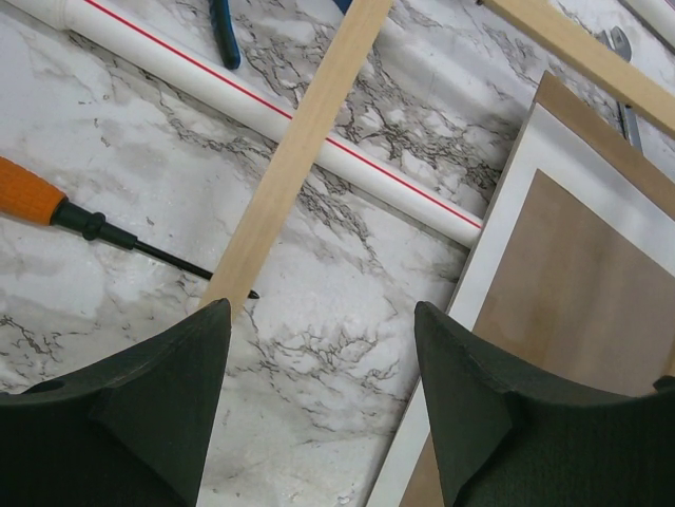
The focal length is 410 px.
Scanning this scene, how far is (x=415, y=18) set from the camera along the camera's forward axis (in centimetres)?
35.5

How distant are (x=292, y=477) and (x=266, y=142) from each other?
0.227m

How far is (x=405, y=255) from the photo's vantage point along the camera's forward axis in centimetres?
32.4

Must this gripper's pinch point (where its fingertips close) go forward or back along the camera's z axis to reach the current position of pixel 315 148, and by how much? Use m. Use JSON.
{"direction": "forward", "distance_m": 0.056}

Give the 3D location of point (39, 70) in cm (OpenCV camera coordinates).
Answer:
(-17.5, -10.9, 23.8)

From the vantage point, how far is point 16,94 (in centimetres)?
23.2

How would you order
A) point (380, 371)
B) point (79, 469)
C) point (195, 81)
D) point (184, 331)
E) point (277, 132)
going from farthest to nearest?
point (380, 371), point (277, 132), point (195, 81), point (184, 331), point (79, 469)

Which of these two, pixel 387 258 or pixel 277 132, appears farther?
pixel 387 258

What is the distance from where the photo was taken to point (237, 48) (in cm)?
27.1

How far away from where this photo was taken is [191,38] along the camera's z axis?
10.83 inches

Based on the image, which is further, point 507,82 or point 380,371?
point 507,82

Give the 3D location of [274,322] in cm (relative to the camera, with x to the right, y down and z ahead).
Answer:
(-4.4, 4.3, 27.7)

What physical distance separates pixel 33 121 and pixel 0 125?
0.050ft

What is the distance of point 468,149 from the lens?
1.193ft

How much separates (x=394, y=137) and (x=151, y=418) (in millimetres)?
291

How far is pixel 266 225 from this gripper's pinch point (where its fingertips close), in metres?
0.065

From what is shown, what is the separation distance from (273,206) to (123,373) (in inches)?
4.86

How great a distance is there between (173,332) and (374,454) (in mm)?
230

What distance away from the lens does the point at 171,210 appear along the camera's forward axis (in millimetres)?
258

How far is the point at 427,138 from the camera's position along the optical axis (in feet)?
1.135

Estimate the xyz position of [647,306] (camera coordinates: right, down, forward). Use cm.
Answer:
(29.2, 4.6, 39.0)

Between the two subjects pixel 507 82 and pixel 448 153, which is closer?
pixel 448 153

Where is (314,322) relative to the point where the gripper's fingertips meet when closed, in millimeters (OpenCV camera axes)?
(-12, 26, 139)

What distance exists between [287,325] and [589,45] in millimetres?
270

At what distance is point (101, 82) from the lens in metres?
0.250

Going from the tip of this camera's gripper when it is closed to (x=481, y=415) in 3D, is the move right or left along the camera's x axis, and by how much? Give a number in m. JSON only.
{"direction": "right", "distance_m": 0.034}

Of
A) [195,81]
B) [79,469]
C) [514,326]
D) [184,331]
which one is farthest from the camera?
[514,326]
